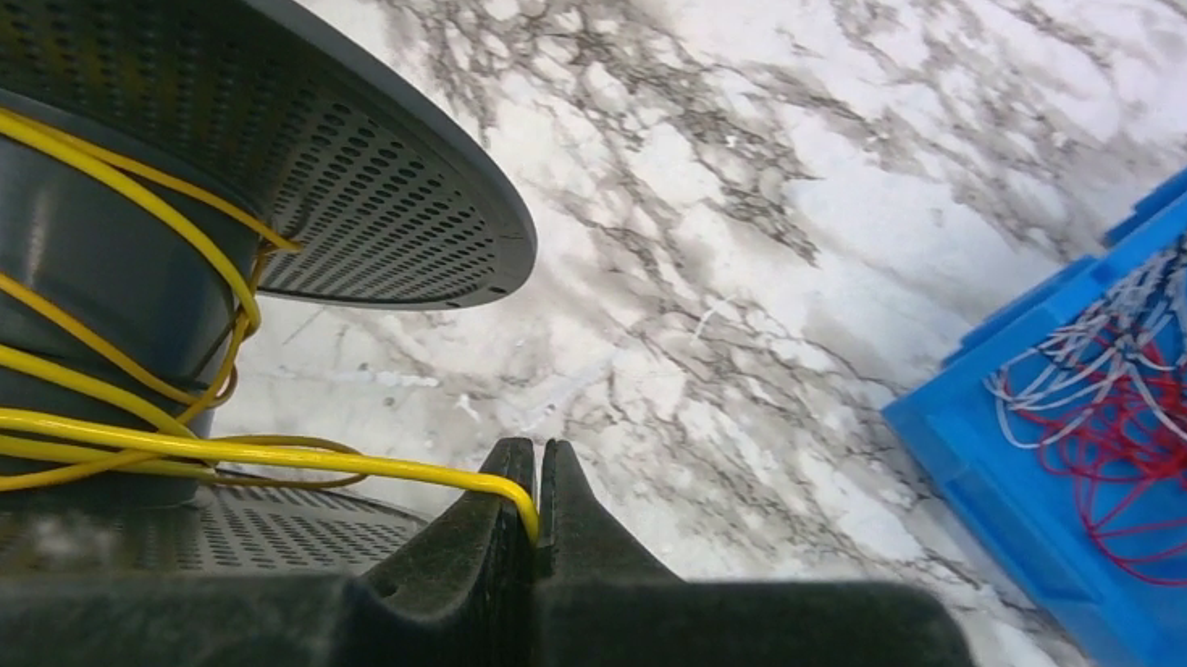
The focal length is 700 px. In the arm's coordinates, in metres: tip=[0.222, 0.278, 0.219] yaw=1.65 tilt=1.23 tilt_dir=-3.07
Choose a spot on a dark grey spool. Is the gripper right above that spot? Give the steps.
Dark grey spool: pixel (7, 249)
Going straight down, the gripper lands at: (546, 550)
Offset right in the image: about -0.082 m
Offset up in the image: about 0.021 m
Image right, in the arm's axes = (cos(yaw), sin(yaw)) = (cos(1.65), sin(1.65)) = (-0.079, 0.997)
Image up, in the arm's axes = (-sin(yaw), cos(yaw)) = (-0.997, -0.079)
Move = offset right * image right + offset up * image up = -0.082 * (-0.079, 0.997) + 0.021 * (-0.997, -0.079) = (-0.014, -0.083) m
Target = tip + move = (0.222, 0.278) + (-0.014, -0.083) = (0.208, 0.195) m
Length of the move = sqrt((-0.014)^2 + (-0.083)^2) = 0.084 m
Lined up (within 0.02 m)? 0.084 >= 0.02, so no
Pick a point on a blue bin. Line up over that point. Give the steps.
Blue bin: pixel (1008, 491)
Going straight down, the gripper lands at: (546, 550)
Offset right in the image: about 0.202 m
Offset up in the image: about 0.019 m
Image right, in the arm's axes = (cos(yaw), sin(yaw)) = (cos(1.65), sin(1.65)) = (-0.079, 0.997)
Image up, in the arm's axes = (-sin(yaw), cos(yaw)) = (-0.997, -0.079)
Move = offset right * image right + offset up * image up = 0.202 * (-0.079, 0.997) + 0.019 * (-0.997, -0.079) = (-0.035, 0.200) m
Target = tip + move = (0.222, 0.278) + (-0.035, 0.200) = (0.187, 0.478) m
Length of the move = sqrt((-0.035)^2 + 0.200^2) = 0.203 m
Lined up before the move (within 0.02 m)? 0.203 >= 0.02, so no
